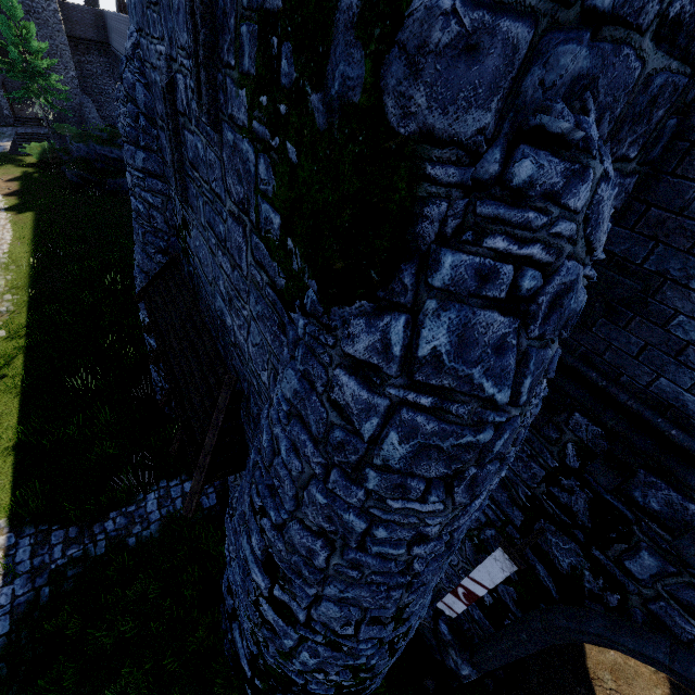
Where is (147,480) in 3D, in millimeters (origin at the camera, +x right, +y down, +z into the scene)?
(-5581, 3706, 9680)

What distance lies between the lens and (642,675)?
9094mm

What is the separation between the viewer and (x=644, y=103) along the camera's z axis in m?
2.40

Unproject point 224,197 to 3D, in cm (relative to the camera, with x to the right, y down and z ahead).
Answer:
(-154, -188, 435)

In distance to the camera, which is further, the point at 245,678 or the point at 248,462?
the point at 245,678

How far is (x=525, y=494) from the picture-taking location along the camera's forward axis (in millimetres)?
5477

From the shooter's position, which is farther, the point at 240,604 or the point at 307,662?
the point at 240,604

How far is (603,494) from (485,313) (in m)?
3.97

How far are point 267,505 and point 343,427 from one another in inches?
83.6

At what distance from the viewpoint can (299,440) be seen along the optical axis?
345 centimetres

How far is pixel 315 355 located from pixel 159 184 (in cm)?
756

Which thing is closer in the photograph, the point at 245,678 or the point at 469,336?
the point at 469,336

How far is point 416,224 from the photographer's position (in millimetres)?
2062

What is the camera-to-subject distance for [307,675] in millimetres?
5191

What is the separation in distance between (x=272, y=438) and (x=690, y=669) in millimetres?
5374

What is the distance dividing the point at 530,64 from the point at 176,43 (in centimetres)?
508

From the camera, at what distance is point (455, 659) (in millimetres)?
7504

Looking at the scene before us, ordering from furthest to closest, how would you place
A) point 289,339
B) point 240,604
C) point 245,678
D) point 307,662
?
point 245,678, point 240,604, point 307,662, point 289,339

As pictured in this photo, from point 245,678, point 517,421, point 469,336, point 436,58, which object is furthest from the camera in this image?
point 245,678

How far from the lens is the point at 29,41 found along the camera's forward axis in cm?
2744

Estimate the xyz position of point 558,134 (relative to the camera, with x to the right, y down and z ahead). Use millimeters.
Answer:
(1144, -1156, 1882)

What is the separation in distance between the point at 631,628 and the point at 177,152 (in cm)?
954

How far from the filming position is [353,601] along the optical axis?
3982 mm
